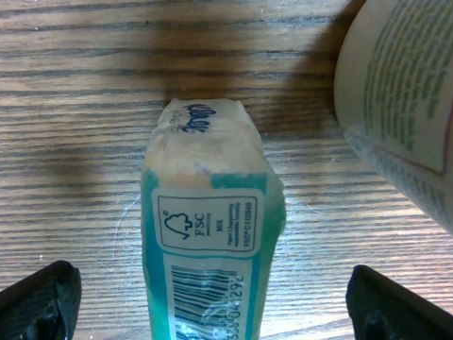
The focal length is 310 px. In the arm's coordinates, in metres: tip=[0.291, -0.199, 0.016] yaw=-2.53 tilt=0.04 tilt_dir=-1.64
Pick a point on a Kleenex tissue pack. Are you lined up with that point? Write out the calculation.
Kleenex tissue pack: pixel (213, 212)
Spot straight below the gripper: (205, 231)
Error right in the image ≈ 0.000 m
Error up in the image ≈ 0.042 m
Image right, in the arm's axes = (cos(yaw), sin(yaw)) = (cos(-2.53), sin(-2.53)) = (-0.819, -0.574)
Image up, in the arm's axes = (-sin(yaw), cos(yaw)) = (0.574, -0.819)
Move = error right · image right + error up · image up = 0.000 · (-0.819, -0.574) + 0.042 · (0.574, -0.819) = (0.024, -0.034) m
Target = tip + move = (0.291, -0.199) + (0.024, -0.034) = (0.315, -0.233) m
Length of the move = √(0.024² + (-0.034)²) = 0.042 m
Lined up (within 0.02 m)? 0.042 ≥ 0.02, so no
